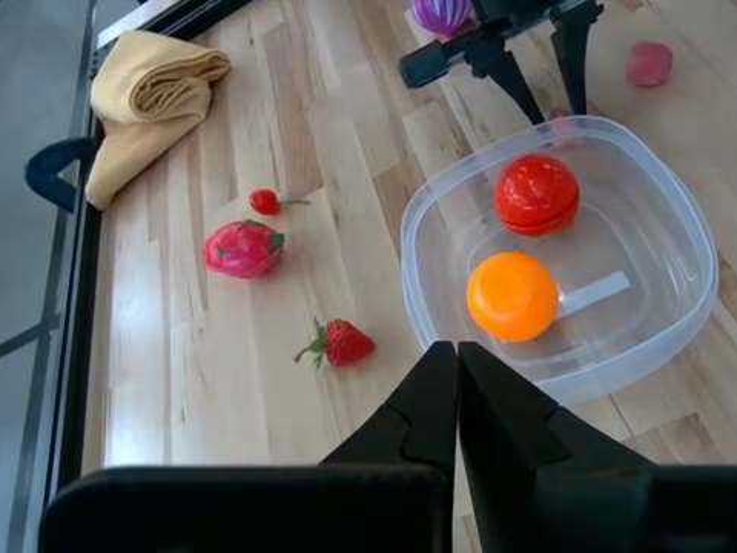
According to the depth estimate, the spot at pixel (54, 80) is 323.4 centimetres from the camera.
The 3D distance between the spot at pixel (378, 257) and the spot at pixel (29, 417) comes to 206.8 centimetres.
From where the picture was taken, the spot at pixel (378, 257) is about 38.5 centimetres away.
